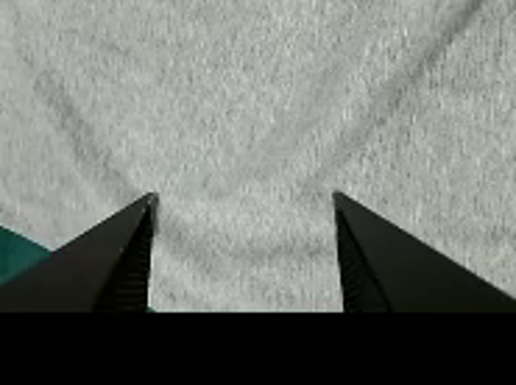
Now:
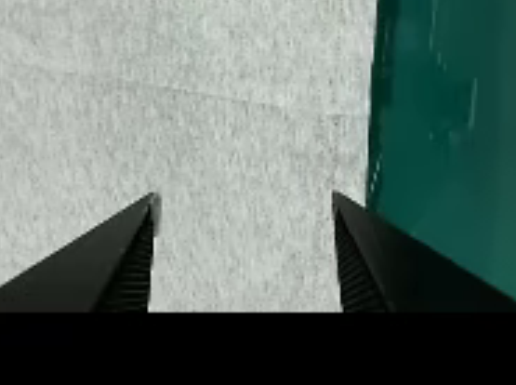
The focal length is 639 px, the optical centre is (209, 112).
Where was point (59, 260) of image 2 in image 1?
on the gripper
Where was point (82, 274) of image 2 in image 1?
on the gripper
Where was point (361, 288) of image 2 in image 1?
on the gripper
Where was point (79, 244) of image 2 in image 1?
on the gripper
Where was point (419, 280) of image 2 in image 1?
on the gripper
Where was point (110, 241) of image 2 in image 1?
on the gripper
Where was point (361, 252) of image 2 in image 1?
on the gripper
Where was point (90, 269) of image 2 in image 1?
on the gripper
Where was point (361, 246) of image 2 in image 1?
on the gripper
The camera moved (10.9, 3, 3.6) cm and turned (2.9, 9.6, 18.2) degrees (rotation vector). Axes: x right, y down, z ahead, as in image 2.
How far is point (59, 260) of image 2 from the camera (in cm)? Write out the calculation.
Same point in image 1: it moves with the camera, so can't triangulate
Depth ≈ 12.4 cm
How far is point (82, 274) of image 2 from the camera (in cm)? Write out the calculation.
Same point in image 1: it moves with the camera, so can't triangulate
Depth ≈ 11.8 cm
